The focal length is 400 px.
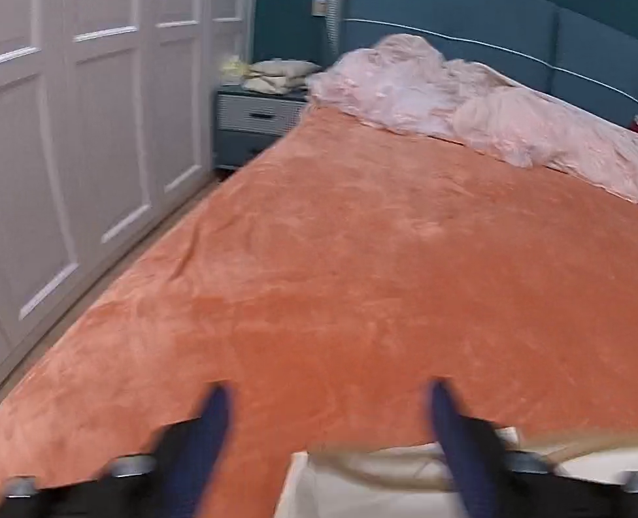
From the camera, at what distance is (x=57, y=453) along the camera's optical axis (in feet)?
0.857

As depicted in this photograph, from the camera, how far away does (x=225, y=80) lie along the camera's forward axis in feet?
5.339

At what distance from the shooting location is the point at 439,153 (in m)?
1.039

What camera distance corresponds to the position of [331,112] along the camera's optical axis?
1.251m

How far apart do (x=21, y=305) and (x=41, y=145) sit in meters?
0.423

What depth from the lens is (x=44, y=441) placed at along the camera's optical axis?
267mm

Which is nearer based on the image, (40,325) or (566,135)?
(40,325)

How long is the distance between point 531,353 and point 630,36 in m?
1.715

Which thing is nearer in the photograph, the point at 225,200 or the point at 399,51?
the point at 225,200

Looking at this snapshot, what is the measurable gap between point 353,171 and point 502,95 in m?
0.733

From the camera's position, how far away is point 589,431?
0.335 meters

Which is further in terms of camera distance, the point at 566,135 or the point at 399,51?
the point at 399,51

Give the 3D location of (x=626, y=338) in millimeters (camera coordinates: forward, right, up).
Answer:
(466, 460, -113)

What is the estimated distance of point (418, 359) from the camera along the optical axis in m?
0.416

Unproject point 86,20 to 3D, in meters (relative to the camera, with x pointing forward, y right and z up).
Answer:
(0.803, -0.618, 0.643)

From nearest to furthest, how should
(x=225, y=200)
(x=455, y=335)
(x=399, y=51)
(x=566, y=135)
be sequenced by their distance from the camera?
(x=455, y=335) < (x=225, y=200) < (x=566, y=135) < (x=399, y=51)

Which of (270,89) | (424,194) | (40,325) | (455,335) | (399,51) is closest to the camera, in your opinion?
(455,335)

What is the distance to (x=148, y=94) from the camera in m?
1.192

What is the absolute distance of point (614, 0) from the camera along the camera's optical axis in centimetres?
113.4

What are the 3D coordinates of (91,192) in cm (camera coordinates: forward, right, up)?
(106.8, -68.3, 20.8)

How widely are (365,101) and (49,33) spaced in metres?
0.946

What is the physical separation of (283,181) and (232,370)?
46.3 cm

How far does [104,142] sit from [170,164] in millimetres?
411
